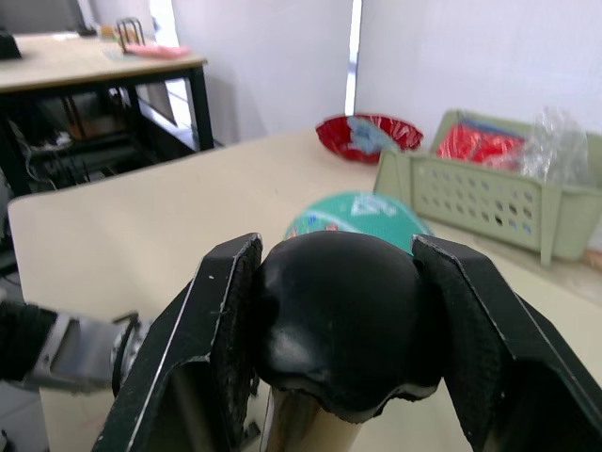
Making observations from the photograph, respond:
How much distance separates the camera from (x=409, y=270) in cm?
8.2

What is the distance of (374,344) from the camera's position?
0.068 m

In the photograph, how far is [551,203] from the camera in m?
0.471

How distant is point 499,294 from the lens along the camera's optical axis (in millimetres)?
65

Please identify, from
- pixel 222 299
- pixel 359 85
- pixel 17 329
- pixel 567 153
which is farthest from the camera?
pixel 359 85

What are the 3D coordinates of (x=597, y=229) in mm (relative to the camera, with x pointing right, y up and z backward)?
(360, -9, -436)

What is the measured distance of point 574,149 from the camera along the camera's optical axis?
532 millimetres

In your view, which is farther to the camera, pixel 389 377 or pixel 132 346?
pixel 132 346

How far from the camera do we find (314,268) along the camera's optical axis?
0.077 m

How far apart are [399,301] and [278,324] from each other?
0.96 inches

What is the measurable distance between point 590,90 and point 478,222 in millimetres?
309

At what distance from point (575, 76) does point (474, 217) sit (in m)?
0.317

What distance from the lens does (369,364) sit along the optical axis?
66 mm

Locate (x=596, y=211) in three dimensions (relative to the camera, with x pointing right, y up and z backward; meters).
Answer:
(0.383, 0.013, -0.466)

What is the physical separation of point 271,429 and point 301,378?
1.53 inches

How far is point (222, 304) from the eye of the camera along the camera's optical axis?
6.5 centimetres

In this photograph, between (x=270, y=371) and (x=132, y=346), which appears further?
(x=132, y=346)

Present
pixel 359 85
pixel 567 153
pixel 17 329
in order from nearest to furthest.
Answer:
pixel 17 329 < pixel 567 153 < pixel 359 85

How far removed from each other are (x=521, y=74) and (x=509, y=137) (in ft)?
0.434

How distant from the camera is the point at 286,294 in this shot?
0.244ft

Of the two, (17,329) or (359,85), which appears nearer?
(17,329)

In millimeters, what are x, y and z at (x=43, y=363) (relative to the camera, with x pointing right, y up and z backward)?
(-190, -105, -268)

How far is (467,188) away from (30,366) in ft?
1.690
